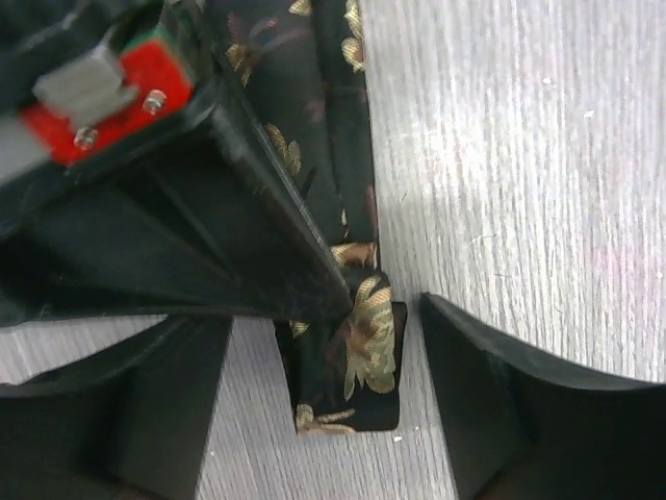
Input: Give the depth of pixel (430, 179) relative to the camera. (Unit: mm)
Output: 141 mm
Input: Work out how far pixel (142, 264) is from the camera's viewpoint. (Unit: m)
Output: 0.091 m
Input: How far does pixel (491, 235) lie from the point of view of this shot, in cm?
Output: 14.6 cm
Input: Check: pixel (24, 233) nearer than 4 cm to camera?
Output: no
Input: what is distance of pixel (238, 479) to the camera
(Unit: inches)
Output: 6.9 in
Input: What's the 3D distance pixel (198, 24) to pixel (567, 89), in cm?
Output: 12.2 cm
